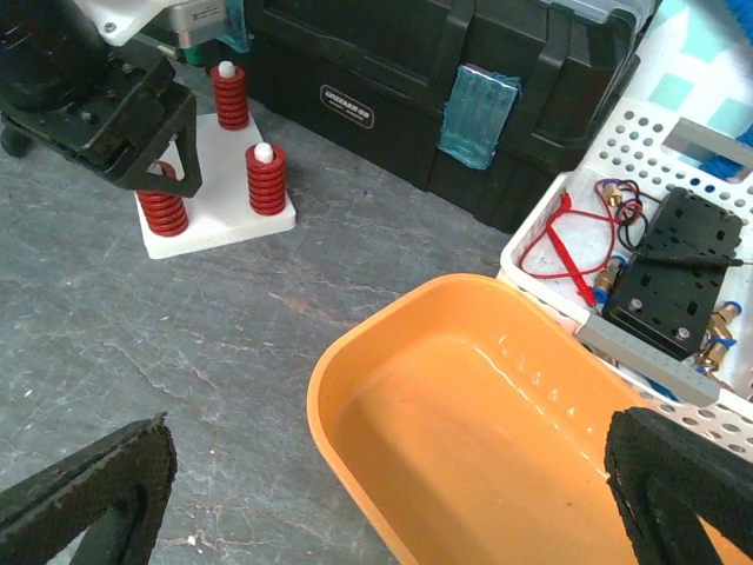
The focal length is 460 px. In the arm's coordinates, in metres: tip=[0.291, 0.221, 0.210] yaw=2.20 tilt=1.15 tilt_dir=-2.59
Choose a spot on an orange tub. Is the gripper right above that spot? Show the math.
Orange tub: pixel (353, 353)
Spot straight below the gripper: (323, 562)
Offset right in the image ≈ 0.007 m
Offset up in the image ≈ 0.100 m
Image right, in the arm's axes = (cos(yaw), sin(yaw)) = (cos(2.20), sin(2.20)) = (-0.589, 0.808)
Image up, in the arm's axes = (-sin(yaw), cos(yaw)) = (-0.808, -0.589)
Move = offset right · image right + offset up · image up = 0.007 · (-0.589, 0.808) + 0.100 · (-0.808, -0.589) = (-0.085, -0.053) m
Goal = tip + move = (0.291, 0.221) + (-0.085, -0.053) = (0.206, 0.168) m
Length of the move = √((-0.085)² + (-0.053)²) = 0.100 m
Lined up (within 0.02 m)? 0.100 ≥ 0.02, so no
